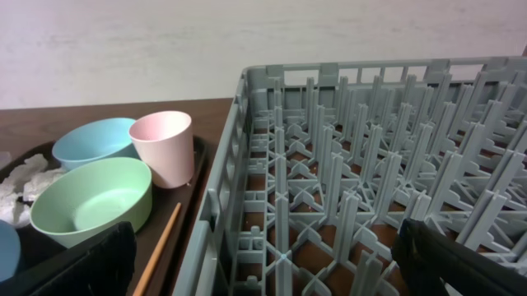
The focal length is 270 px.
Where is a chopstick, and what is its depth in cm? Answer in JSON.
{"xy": [154, 258], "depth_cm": 26.1}
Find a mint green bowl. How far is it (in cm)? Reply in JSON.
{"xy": [100, 196], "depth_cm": 33.6}
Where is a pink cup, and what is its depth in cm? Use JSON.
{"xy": [161, 130], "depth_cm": 36.1}
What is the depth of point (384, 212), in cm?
27.8
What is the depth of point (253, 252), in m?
0.251
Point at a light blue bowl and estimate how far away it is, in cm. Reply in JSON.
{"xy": [100, 141], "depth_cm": 42.7}
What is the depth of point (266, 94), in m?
0.489
